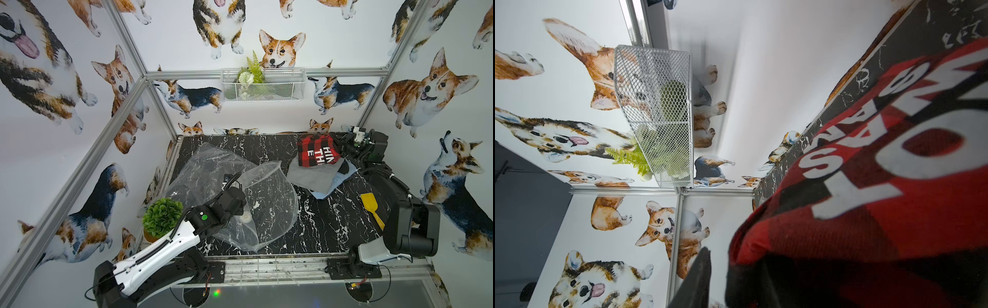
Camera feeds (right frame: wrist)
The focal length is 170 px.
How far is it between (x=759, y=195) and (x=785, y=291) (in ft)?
2.824

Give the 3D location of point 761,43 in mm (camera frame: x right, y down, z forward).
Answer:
(51, -201, 329)

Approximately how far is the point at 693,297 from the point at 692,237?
895 millimetres

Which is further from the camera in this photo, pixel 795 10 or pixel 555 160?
pixel 555 160

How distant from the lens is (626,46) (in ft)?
0.914

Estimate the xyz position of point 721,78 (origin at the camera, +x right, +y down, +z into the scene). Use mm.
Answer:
(-30, -164, 393)

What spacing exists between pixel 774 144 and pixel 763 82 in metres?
0.267

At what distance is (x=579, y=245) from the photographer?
77.4cm

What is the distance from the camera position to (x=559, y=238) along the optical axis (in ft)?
2.539

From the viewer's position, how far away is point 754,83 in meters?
0.405

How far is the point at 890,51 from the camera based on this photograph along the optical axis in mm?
286

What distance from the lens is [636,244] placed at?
819mm

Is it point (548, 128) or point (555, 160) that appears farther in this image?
point (555, 160)

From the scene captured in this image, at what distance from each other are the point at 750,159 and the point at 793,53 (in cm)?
43.0

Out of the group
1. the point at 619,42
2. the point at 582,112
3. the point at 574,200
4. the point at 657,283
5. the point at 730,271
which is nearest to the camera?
the point at 730,271

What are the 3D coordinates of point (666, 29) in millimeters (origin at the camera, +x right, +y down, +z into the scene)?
(-119, -208, 302)

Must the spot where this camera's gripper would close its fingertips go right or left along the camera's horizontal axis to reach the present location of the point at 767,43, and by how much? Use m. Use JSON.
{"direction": "right", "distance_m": 0.063}

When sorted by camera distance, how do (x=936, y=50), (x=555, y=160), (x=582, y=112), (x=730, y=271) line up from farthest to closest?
1. (x=555, y=160)
2. (x=582, y=112)
3. (x=936, y=50)
4. (x=730, y=271)

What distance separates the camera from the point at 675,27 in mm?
302

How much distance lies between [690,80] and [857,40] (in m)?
0.325

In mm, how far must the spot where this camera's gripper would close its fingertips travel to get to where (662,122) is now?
263

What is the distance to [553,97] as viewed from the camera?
416 millimetres

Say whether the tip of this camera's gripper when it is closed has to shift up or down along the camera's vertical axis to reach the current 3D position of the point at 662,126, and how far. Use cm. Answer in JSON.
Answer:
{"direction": "up", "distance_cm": 10.0}

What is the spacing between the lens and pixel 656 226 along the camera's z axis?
2.851 ft

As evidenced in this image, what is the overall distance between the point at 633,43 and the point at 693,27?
0.336ft

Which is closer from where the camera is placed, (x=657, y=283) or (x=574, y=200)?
(x=657, y=283)

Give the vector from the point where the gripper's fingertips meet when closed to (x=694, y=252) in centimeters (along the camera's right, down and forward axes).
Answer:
(-19.4, 39.0, 75.2)
